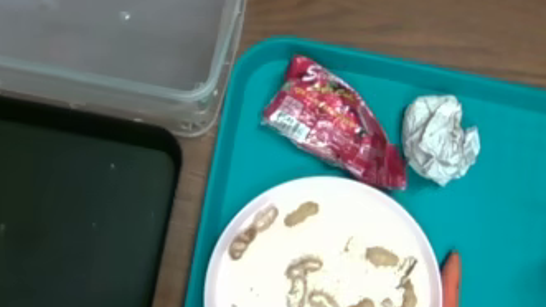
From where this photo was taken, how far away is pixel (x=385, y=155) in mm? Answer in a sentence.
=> Along the camera's viewing axis, pixel (x=385, y=155) is 428 mm out.
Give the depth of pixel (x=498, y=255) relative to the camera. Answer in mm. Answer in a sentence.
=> The depth of pixel (x=498, y=255) is 441 mm.
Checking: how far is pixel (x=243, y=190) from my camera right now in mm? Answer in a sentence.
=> Along the camera's viewing axis, pixel (x=243, y=190) is 440 mm out.
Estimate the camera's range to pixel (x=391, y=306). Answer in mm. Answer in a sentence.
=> In camera coordinates, pixel (x=391, y=306) has a depth of 414 mm.
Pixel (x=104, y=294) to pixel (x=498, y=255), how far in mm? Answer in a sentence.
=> Measured point to point, pixel (x=104, y=294) and pixel (x=498, y=255) are 325 mm apart.
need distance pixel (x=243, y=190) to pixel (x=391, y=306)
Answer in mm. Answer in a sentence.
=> Pixel (x=391, y=306) lies at a distance from pixel (x=243, y=190) of about 151 mm.
